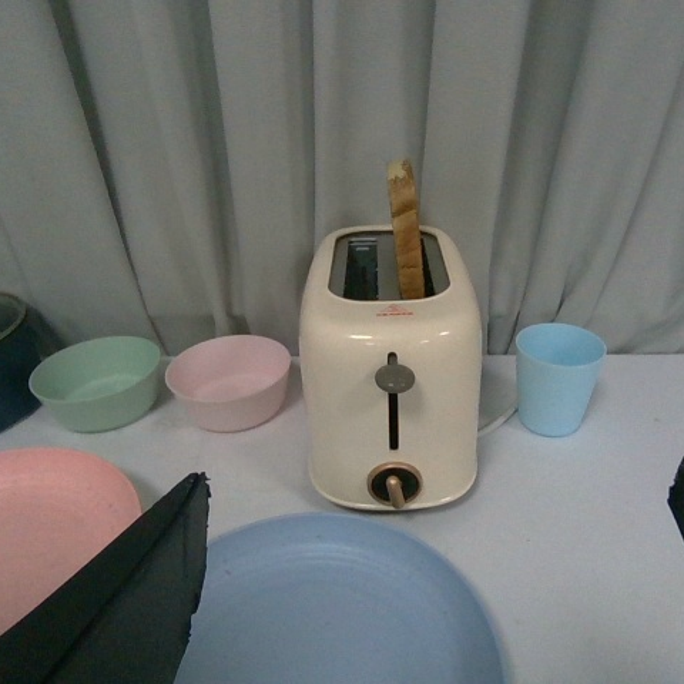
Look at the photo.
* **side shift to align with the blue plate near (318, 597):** Left 0.043 m
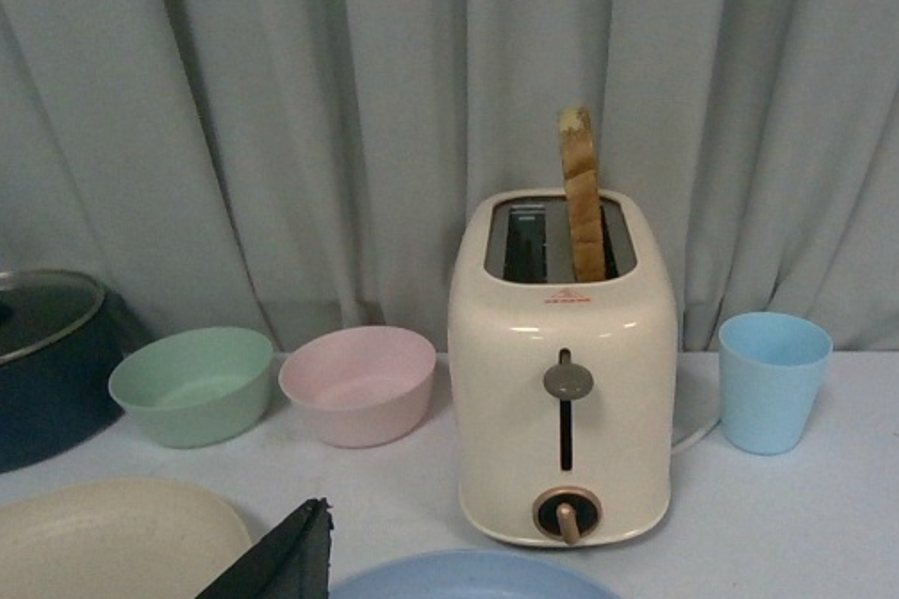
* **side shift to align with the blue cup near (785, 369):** Right 0.152 m
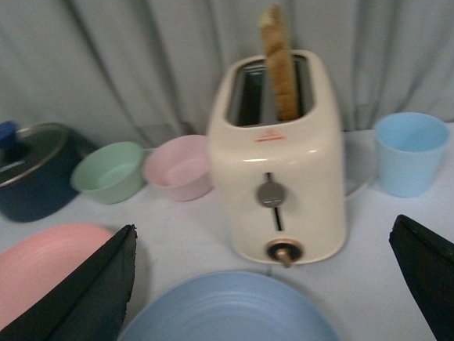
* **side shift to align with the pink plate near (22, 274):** Left 0.279 m
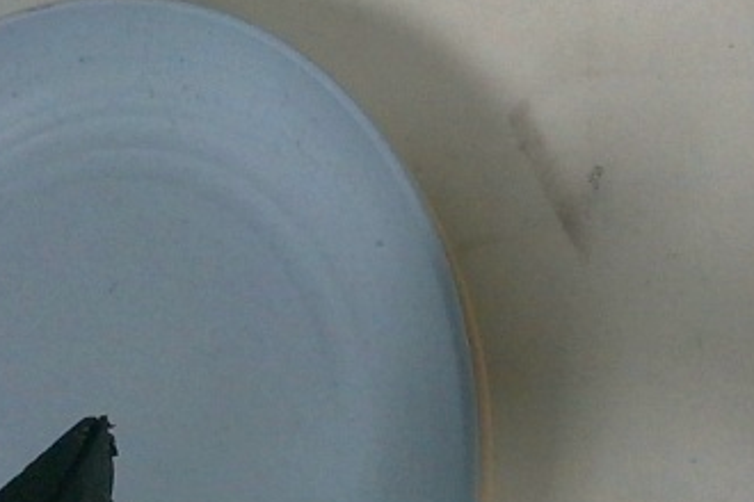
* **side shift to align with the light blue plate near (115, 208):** Left 0.079 m
